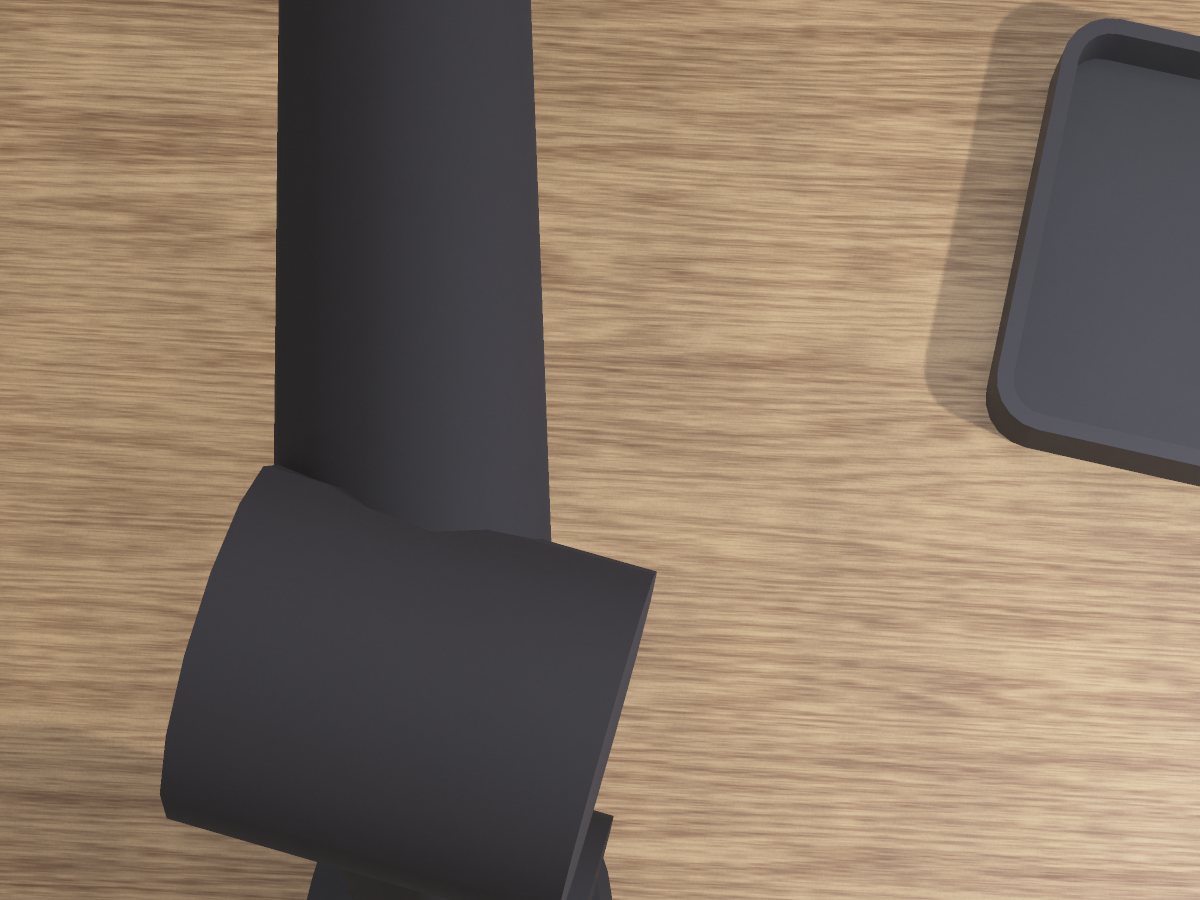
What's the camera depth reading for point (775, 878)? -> 95.6 centimeters
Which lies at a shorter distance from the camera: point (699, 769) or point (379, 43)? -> Point (379, 43)
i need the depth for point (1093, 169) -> 100.6 centimeters
